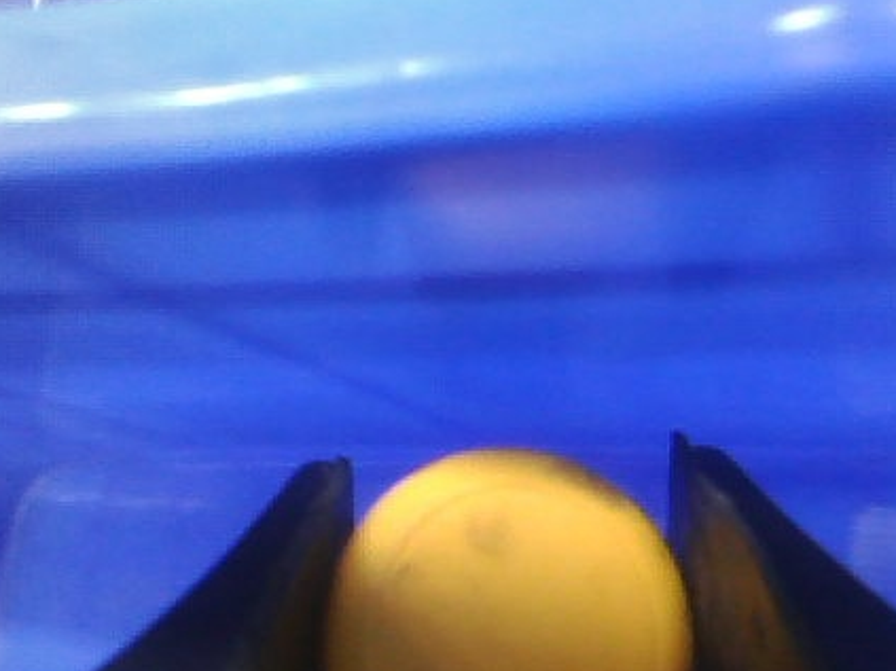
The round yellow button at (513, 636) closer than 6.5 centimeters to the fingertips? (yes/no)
Yes
